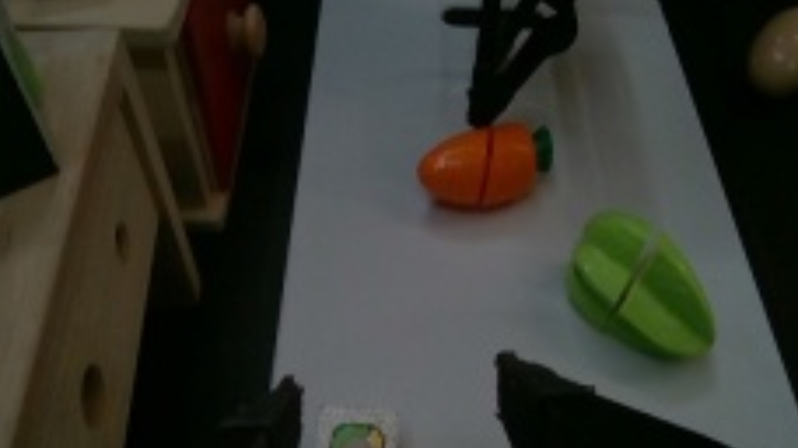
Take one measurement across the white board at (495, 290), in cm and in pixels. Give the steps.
Physical size: about 25.1 cm
Edge pixels: (285, 290), (754, 290)
Apparent size = 754 - 285 = 469 px
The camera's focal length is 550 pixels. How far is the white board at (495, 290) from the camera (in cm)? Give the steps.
Distance from the camera = focal length * physical size / apparent size = 550 * 25.1 / 469 = 29.4 cm
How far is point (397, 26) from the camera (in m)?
0.386
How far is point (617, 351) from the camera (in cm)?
27.5
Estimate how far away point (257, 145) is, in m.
0.338
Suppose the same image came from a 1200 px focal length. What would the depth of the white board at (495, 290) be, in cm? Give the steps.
Distance from the camera = focal length * physical size / apparent size = 1200 * 25.1 / 469 = 64.2 cm
